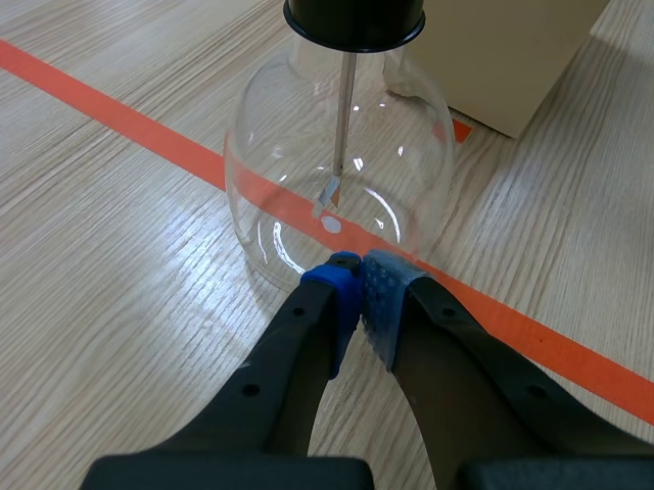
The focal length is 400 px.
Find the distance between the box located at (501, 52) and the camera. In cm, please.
22.4 cm
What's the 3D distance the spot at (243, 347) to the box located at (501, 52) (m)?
0.210 m
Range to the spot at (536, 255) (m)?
0.215 m
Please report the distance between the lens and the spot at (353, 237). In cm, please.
20.4 cm
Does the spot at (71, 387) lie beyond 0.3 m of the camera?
No
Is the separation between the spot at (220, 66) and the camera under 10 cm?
No
